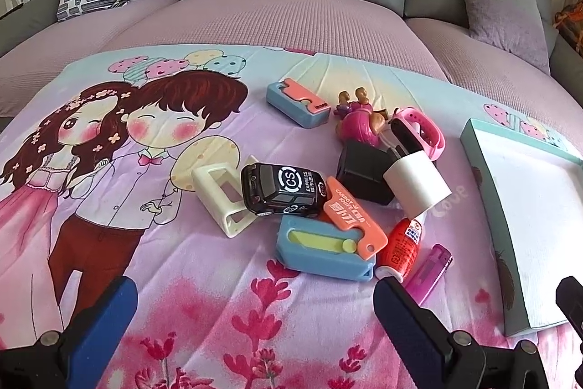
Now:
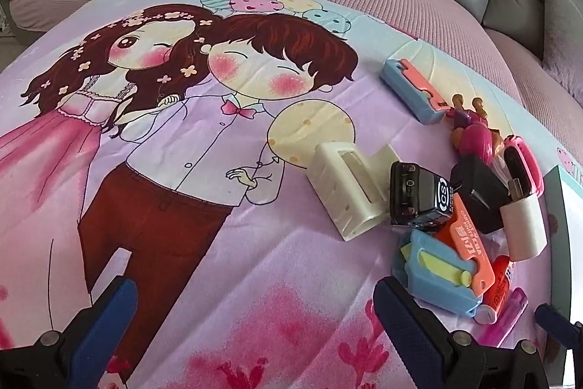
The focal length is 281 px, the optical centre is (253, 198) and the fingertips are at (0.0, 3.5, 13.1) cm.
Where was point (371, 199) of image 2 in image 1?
[234, 199]
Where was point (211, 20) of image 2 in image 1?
[130, 92]
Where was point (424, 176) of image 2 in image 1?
[263, 169]
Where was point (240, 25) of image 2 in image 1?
[151, 91]
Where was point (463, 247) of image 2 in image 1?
[341, 219]
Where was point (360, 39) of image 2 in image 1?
[254, 72]
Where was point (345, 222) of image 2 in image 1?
[223, 222]
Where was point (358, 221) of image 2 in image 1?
[224, 218]
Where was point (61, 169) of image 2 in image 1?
[33, 226]
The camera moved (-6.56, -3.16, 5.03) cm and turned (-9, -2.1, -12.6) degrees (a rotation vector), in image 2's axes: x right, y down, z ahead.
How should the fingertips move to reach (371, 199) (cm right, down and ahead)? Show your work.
Same point in image 1: (234, 199)
Lens distortion: small
Corrected for the turn = (234, 199) rotated by (9, 2.1, 12.6) degrees = (249, 152)
Parallax in x = 249 − 371 = -122 px
Pixels from centre = 249 − 253 = -4 px
Depth = (focal length × move right − pixels from centre × move ahead) ÷ parallax = (281 × (-6.56) − (-4) × 5.03) ÷ (-122) = (-1843.36 − (-20.12)) ÷ (-122) = -1823.24 ÷ (-122) = 14.9 cm
Right of the camera ≈ 6.7 cm
Down from the camera ≈ 0.0 cm
From the fingertips = (right, down, depth) − fingertips = (6.7, 0.0, 14.9) − (0.0, 3.5, 13.1) = (6.7, -3.5, 1.8) cm
Between the fingers? no
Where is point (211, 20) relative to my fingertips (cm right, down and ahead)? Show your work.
Same point in image 1: (130, 92)
Lens distortion: too large to triangulate
Depth ≈ 24.5 cm
Right of the camera ≈ -4.3 cm
Down from the camera ≈ -18.4 cm
From the fingertips = (right, down, depth) − fingertips = (-4.3, -18.4, 24.5) − (0.0, 3.5, 13.1) = (-4.3, -21.9, 11.4) cm
Between the fingers? no
